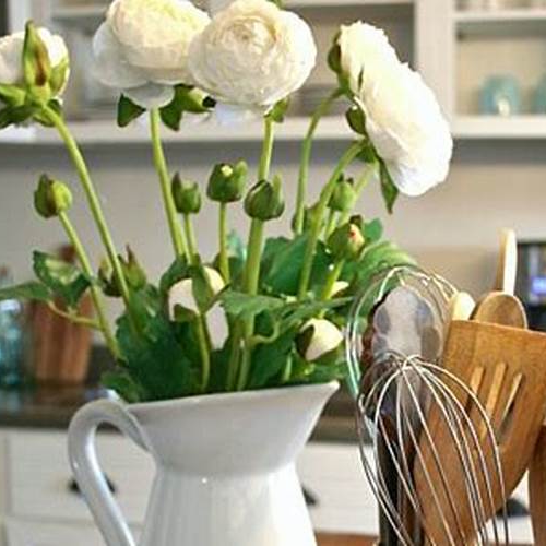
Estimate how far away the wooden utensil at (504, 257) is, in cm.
70.6
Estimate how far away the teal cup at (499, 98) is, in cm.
212.1
